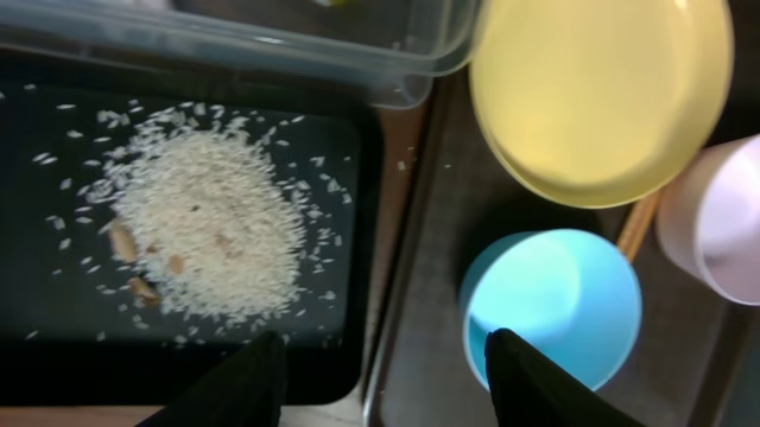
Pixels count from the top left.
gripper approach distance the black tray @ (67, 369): 0.104 m
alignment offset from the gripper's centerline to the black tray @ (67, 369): left 0.202 m / down 0.125 m
